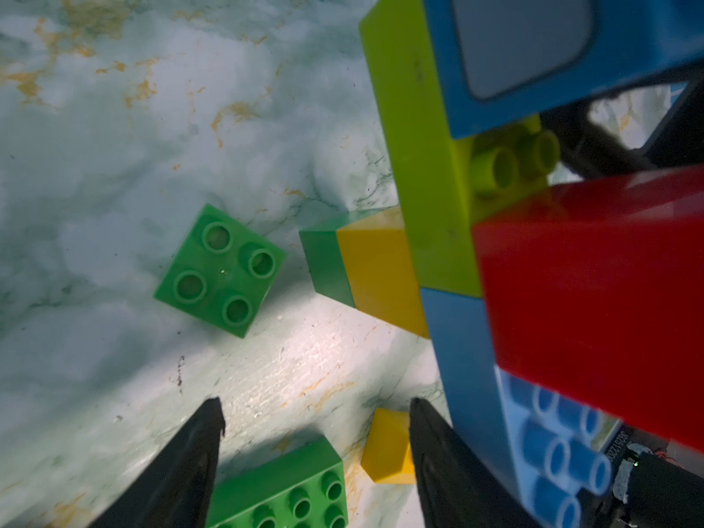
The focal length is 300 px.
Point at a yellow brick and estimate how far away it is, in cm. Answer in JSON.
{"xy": [376, 273], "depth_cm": 9.8}
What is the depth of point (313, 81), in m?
0.146
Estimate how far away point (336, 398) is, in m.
0.159
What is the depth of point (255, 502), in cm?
12.4
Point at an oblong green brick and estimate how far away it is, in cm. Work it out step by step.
Position in the image: (284, 490)
Edge pixels: (222, 482), (344, 482)
Size in the image = 344 − 222 = 122 px
Physical size ≈ 5.6 cm
Depth = focal length × physical size / size in the image = 300 × 5.6 / 122 = 13.8 cm
